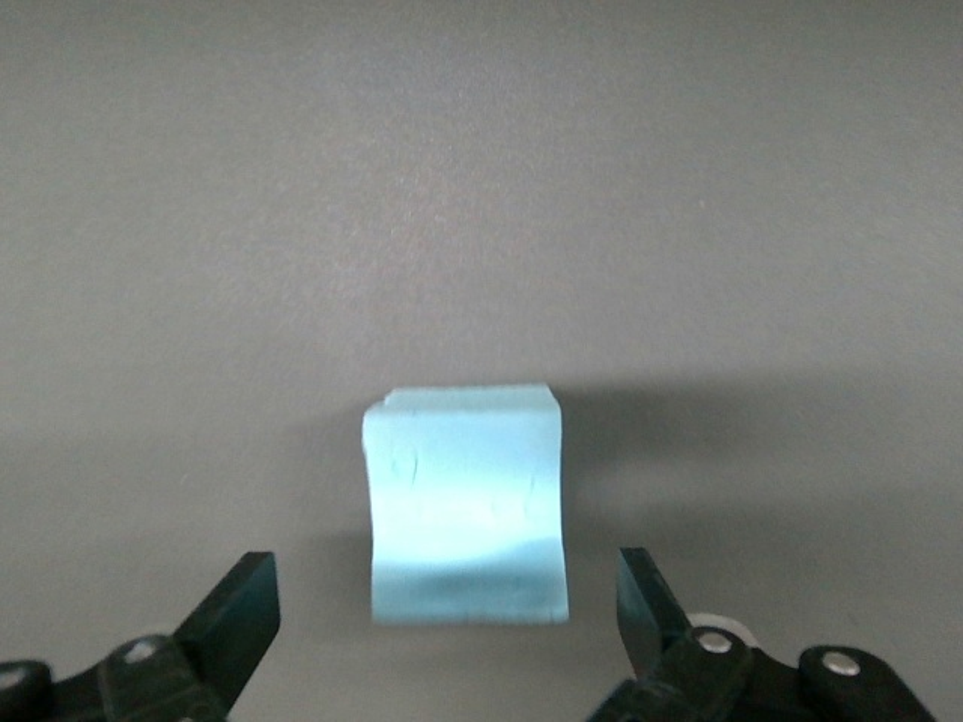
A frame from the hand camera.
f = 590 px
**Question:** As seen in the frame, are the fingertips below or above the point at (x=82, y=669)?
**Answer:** above

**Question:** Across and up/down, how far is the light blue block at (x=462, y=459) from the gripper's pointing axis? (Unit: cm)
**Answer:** right: 0.4; up: 3.5

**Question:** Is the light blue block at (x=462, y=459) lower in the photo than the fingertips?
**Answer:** no

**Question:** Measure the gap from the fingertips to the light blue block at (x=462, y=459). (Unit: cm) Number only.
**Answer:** 3.6

